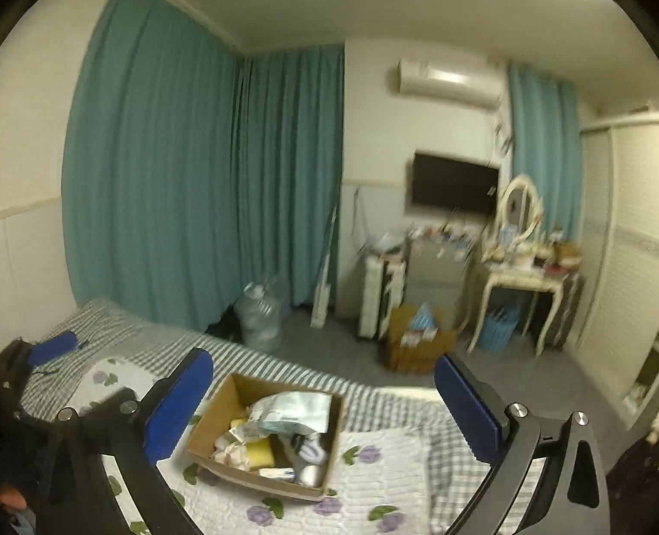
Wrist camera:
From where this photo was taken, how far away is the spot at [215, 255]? I'd say 1.95 m.
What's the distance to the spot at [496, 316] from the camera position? I'd say 1.73 m.
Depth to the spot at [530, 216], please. It's about 1.70 m away.
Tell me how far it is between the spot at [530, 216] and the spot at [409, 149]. Close to 1.16 m.
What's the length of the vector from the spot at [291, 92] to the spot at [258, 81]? Looks like 0.35 m.
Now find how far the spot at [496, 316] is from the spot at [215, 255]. roughly 2.23 m
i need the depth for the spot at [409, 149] Estimated at 1.86 m.
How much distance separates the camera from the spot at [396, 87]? The spot at [396, 87] sits about 1.74 m away.
